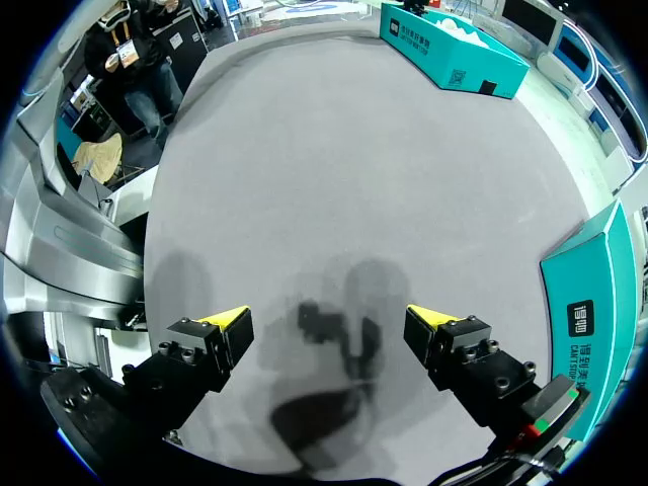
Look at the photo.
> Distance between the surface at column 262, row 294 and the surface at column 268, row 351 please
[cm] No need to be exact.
7
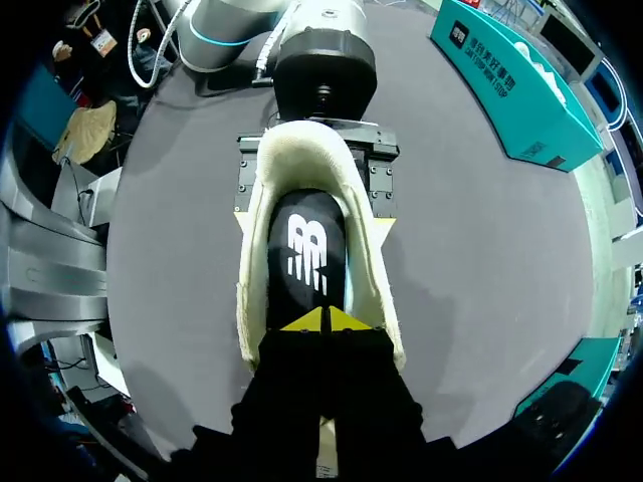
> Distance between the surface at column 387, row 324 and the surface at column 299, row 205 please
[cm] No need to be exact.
10
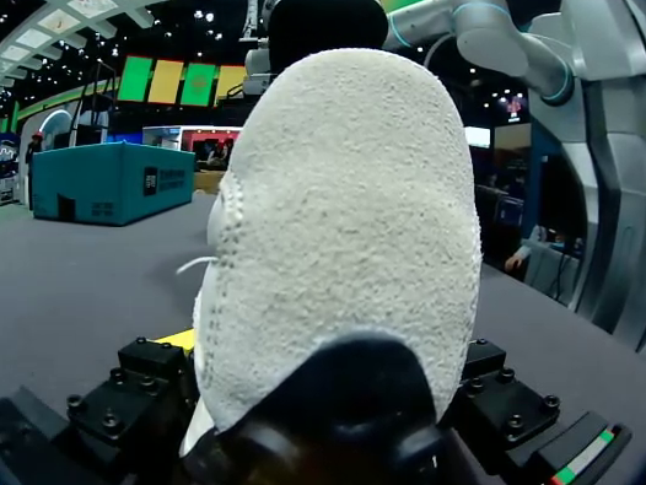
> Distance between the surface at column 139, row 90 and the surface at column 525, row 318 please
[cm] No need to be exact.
620
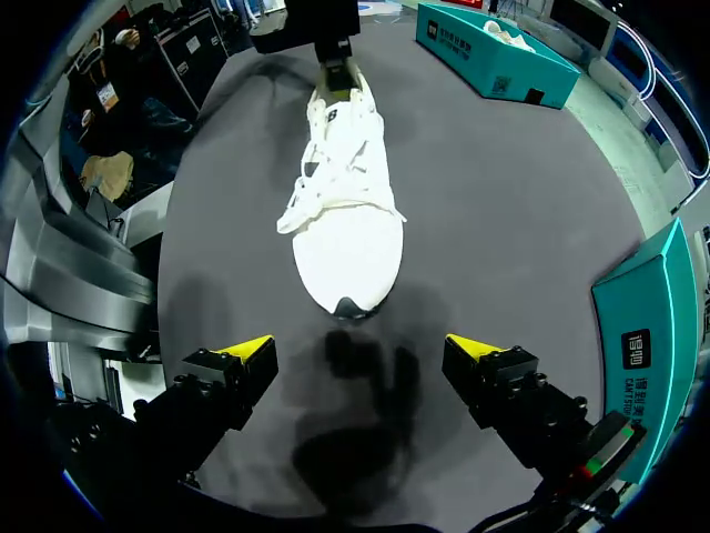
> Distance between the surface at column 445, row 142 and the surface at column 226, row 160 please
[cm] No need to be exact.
35
